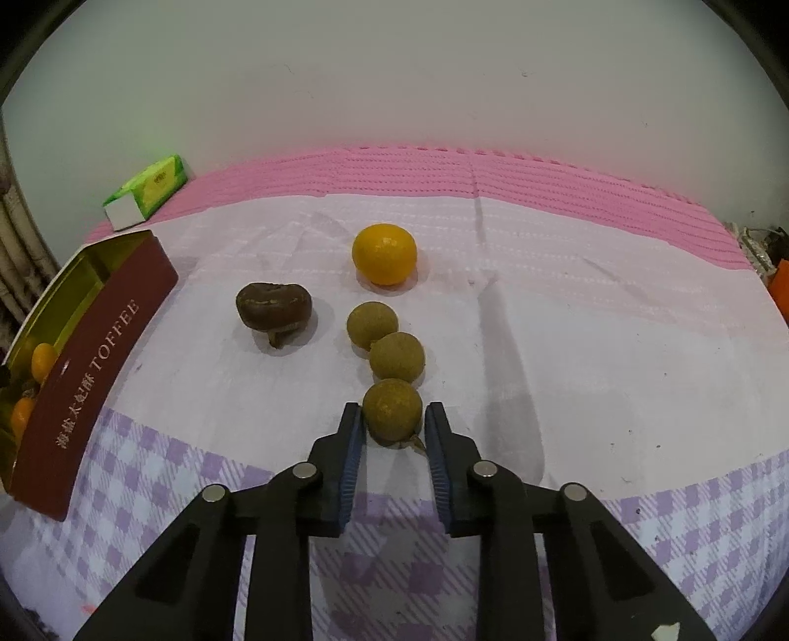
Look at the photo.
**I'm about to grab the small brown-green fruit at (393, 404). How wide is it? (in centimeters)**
2.3

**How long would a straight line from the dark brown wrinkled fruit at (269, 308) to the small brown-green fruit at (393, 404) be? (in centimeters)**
7.7

